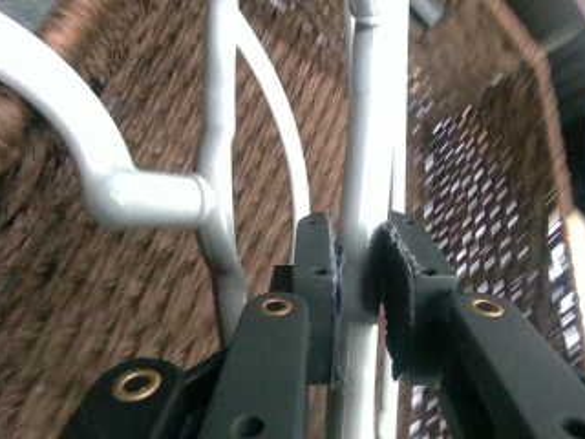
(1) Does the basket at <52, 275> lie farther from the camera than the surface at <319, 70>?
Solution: No.
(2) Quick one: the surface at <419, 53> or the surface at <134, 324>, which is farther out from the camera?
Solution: My answer is the surface at <419, 53>.
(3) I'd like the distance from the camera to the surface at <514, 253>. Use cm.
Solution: Approximately 25.2cm.
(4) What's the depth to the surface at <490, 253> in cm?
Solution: Estimated at 26.8cm.
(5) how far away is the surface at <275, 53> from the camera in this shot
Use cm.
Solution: Estimated at 29.0cm.
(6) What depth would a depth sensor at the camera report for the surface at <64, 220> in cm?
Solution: The surface at <64, 220> sits about 18.3cm away.
